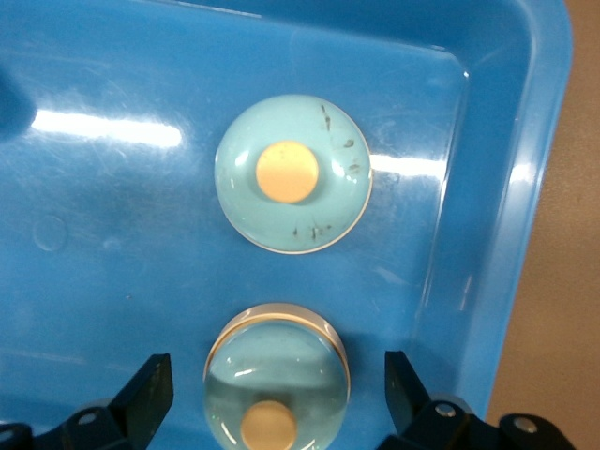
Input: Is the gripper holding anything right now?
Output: No, the black fingers are open and not holding anything.
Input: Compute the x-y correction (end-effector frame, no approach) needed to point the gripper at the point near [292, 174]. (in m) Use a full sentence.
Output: In the plane at right angles to the fingers, the tool must move to align with the point near [292, 174] by 0.008 meters to the right and 0.081 meters up.
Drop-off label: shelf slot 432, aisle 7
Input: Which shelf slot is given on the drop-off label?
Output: Slot 432
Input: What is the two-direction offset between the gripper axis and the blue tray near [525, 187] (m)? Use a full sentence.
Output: The planar move that aligns the end effector with the blue tray near [525, 187] is 0.090 meters to the right and 0.077 meters up.
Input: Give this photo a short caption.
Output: Teal lidded objects in a blue tray
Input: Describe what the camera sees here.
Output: A blue plastic tray fills most of the view, with a tan surface beside it on the right. Inside are two round, pale teal objects with gold-colored knobs, one near the middle and one at the bottom edge. Two black gripper fingers reach in from the lower corners.
